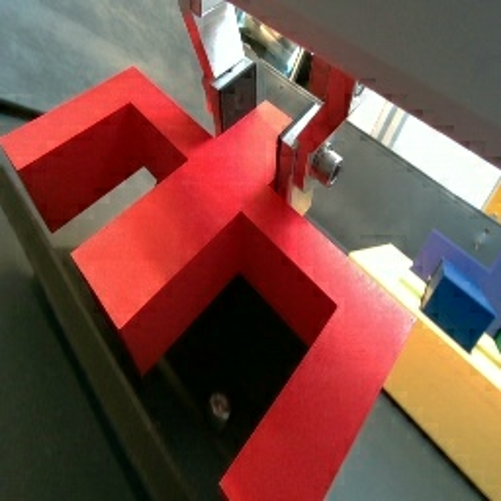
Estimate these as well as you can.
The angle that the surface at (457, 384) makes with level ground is 90 deg.
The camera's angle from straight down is 71 deg.
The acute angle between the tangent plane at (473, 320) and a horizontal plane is 90 deg.
